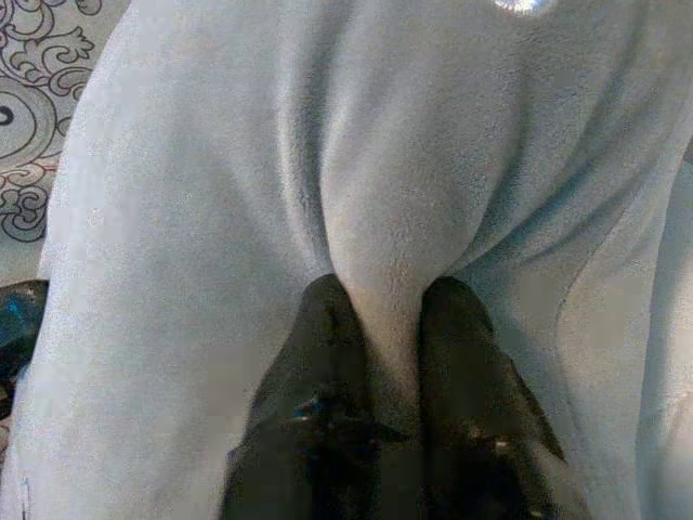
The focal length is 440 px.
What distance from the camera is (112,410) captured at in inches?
4.21

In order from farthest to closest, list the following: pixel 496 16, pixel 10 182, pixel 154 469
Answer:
1. pixel 10 182
2. pixel 154 469
3. pixel 496 16

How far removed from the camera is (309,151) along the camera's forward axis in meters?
0.093

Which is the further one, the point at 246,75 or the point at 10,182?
the point at 10,182

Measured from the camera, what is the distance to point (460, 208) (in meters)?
0.083

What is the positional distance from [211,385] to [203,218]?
0.039 meters

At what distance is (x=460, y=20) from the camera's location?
7.7cm

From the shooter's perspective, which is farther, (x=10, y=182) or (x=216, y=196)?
(x=10, y=182)

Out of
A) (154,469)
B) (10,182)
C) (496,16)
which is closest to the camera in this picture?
(496,16)

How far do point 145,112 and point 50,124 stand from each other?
28.1 cm

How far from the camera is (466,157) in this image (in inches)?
3.21

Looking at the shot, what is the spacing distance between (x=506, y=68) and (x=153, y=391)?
10.2 centimetres

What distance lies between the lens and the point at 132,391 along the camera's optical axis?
0.105 meters

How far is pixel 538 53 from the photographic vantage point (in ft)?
0.255

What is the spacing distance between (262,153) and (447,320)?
0.183 feet

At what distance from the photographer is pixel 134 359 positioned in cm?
10.6

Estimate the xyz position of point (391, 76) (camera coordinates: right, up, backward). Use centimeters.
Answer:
(0.8, 3.4, -8.2)

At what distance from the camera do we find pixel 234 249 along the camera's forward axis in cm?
10.3

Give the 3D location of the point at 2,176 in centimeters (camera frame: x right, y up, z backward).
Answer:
(-23.9, 5.6, -30.3)

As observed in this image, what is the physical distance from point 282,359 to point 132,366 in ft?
0.178

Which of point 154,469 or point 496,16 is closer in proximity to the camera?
point 496,16

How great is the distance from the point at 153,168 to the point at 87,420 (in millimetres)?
66

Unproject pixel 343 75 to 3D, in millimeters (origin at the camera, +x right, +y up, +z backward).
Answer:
(-1, 36, -87)
